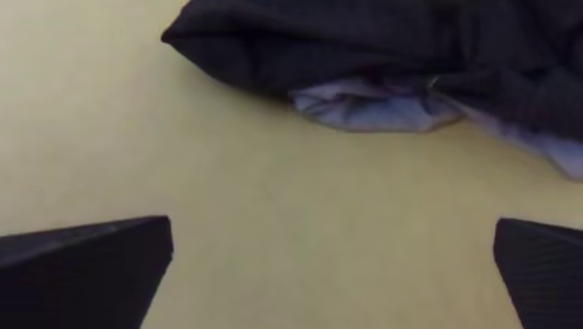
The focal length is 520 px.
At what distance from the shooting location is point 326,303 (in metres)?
0.24

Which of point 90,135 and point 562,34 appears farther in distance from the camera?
point 90,135

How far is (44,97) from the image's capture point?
0.991 feet

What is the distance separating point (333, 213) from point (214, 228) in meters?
0.06

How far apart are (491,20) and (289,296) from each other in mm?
184

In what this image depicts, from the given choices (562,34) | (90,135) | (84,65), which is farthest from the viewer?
(84,65)

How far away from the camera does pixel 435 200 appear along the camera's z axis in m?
0.28

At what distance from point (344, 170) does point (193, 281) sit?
0.344 feet

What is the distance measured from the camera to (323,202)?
0.906 feet

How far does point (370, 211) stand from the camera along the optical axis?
275mm

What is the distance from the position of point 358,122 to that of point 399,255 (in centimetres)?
8.7

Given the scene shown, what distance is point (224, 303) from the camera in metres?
0.24

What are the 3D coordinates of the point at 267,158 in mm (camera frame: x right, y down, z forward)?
(-13, -3, 291)

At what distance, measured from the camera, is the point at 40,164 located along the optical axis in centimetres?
27.2

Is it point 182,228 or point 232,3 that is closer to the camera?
point 182,228

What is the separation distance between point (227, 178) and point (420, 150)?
0.11 meters

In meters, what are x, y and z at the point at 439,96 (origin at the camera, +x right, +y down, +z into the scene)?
(0.087, -0.040, 0.297)

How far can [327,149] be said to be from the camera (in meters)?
0.30

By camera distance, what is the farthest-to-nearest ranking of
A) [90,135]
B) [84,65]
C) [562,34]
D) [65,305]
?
[84,65] > [90,135] > [562,34] > [65,305]

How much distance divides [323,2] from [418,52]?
60 millimetres

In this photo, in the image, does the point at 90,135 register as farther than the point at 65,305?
Yes

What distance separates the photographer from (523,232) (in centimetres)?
9.3

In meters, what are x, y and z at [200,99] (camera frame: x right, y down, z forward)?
(-0.056, -0.039, 0.313)
